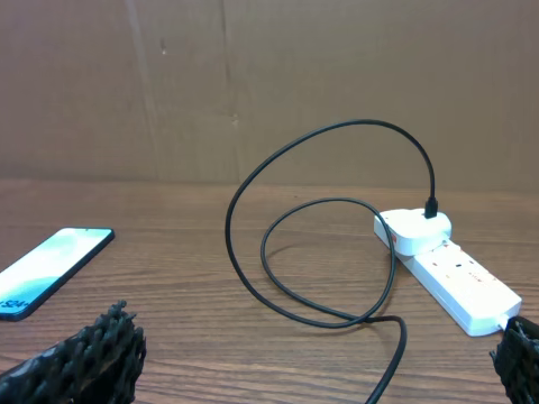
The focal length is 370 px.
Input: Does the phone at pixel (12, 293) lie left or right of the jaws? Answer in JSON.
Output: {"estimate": "left"}
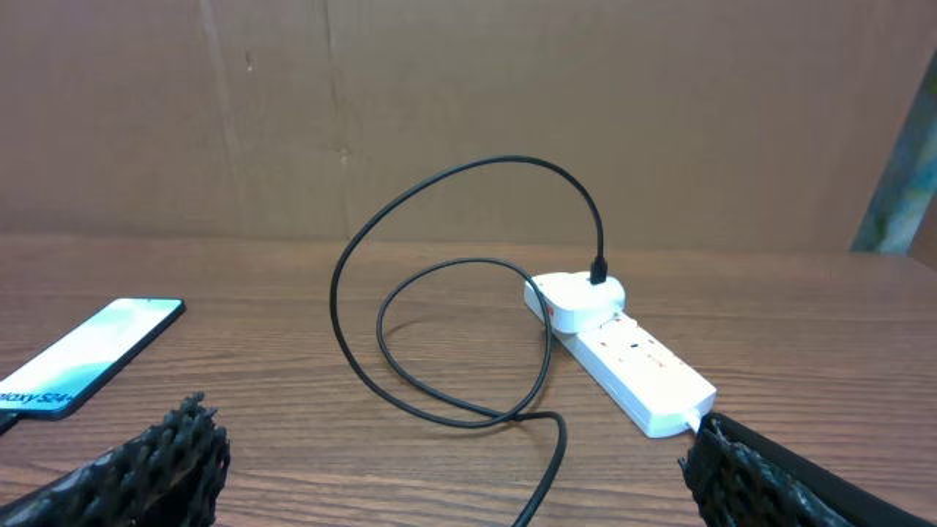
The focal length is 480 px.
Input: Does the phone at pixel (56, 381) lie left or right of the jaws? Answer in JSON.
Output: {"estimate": "left"}
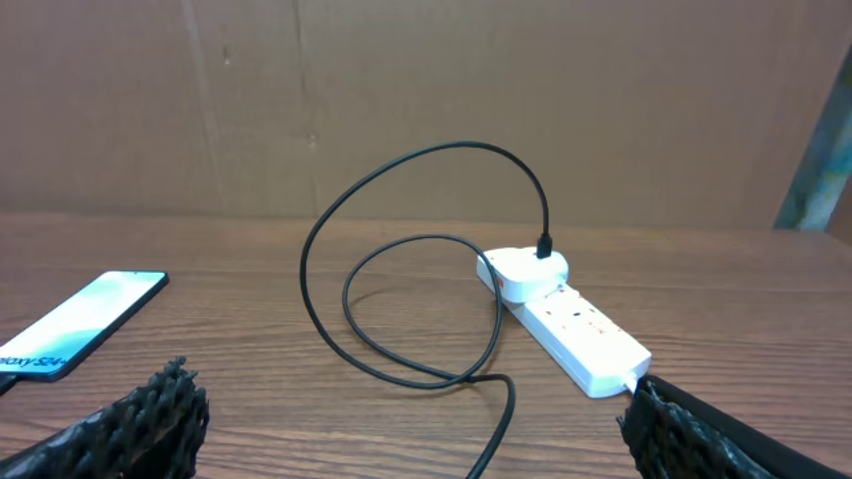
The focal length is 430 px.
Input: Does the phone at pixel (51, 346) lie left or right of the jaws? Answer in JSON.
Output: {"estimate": "left"}
